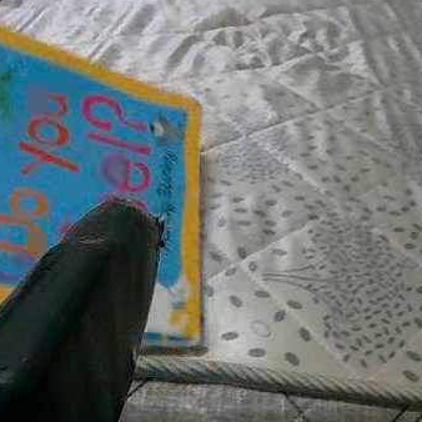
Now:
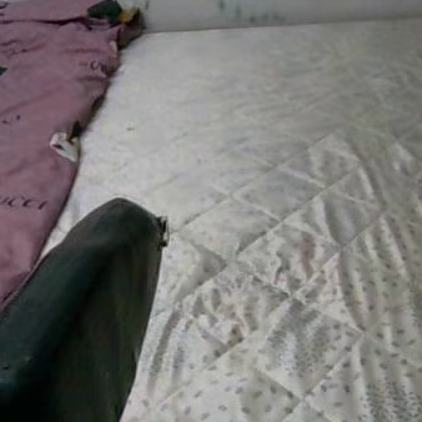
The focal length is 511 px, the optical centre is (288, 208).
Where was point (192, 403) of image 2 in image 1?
[211, 89]
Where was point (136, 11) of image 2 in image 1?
out of view
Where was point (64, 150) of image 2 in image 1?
out of view
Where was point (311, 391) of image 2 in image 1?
[331, 110]
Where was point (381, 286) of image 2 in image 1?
[401, 70]
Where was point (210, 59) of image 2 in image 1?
out of view
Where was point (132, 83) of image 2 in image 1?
out of view
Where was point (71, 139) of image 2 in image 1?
out of view
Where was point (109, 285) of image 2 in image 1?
on the gripper
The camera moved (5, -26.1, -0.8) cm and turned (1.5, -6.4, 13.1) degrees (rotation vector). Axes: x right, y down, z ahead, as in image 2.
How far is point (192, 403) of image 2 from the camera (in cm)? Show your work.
Same point in image 1: (211, 89)
Lens distortion: small
Without the rotation = (211, 89) rotated by (-1.5, 6.4, -13.1) degrees = (246, 118)
Disparity in y = 118 - 403 = -285 px
Pixels from centre = 118 - 208 = -90 px
Depth = (focal length * move down - pixels from centre * move ahead) / disparity = (511 * (-26.1) - (-90) * (-0.8)) / (-285) = (-13337.1 - 72) / (-285) = -13409.1 / (-285) = 47.0 cm
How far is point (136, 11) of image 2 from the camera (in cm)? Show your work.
Same point in image 1: out of view, so can't triangulate
Depth ≈ 120.0 cm
